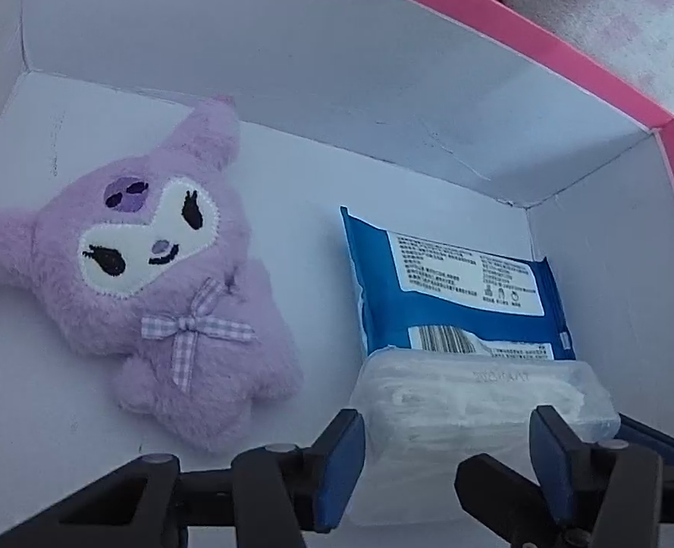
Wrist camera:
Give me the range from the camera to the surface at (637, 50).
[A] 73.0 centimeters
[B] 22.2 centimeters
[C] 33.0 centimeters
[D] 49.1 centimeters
[B]
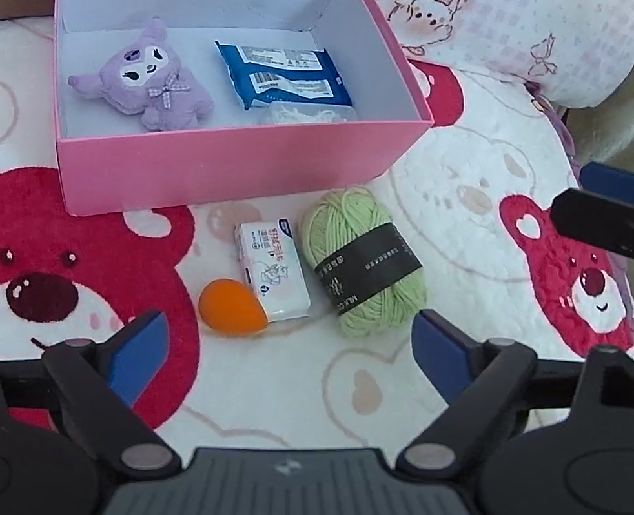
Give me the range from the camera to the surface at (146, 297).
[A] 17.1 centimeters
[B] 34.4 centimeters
[B]
